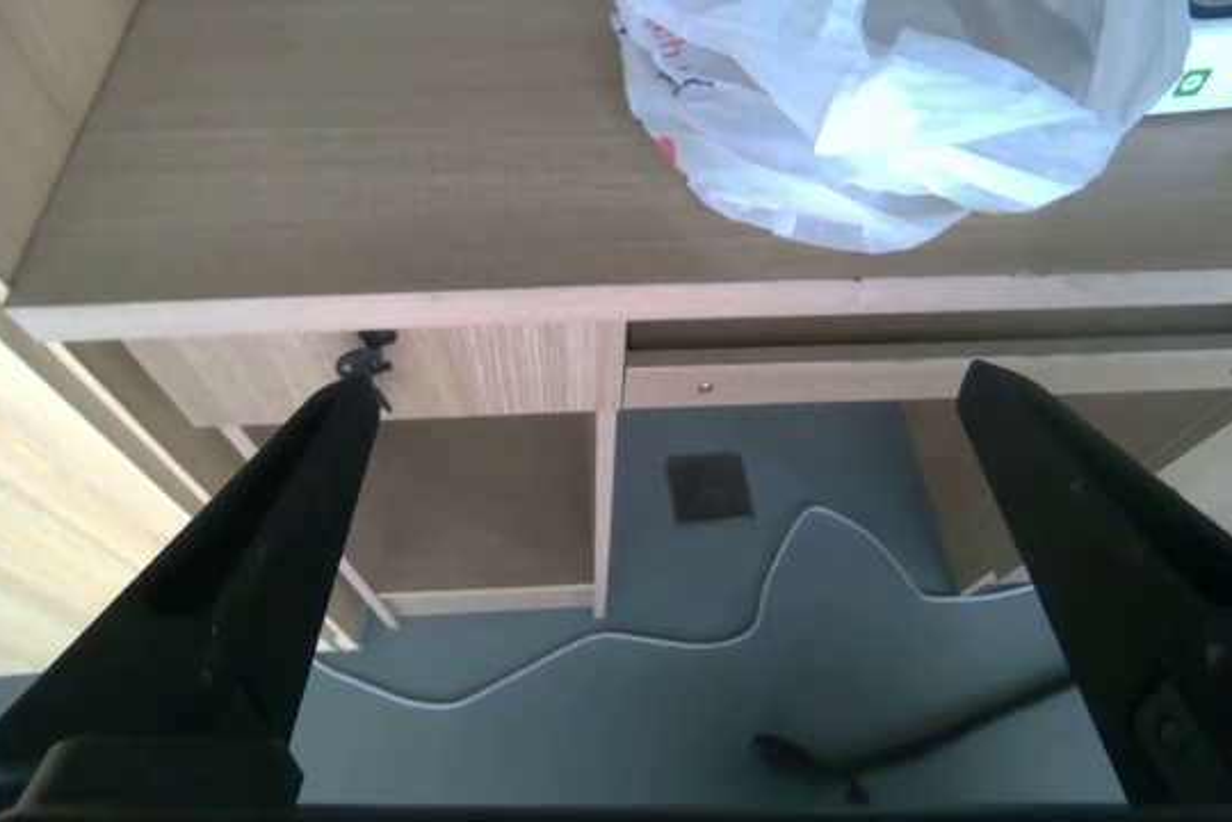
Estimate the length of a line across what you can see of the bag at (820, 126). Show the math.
Real span ≈ 23.3 cm
Edges: (644, 126), (1130, 126)
Span in the image = 1130 − 644 = 486 px
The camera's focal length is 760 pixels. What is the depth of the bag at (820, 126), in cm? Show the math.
Distance = focal length × real span ÷ span in the image = 760 × 23.3 ÷ 486 = 36.4 cm
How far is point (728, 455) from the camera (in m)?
1.119
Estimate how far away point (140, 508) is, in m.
0.552
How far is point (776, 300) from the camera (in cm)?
39.4
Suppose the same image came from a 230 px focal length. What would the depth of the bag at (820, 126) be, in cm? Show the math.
Distance = focal length × real span ÷ span in the image = 230 × 23.3 ÷ 486 = 11.0 cm
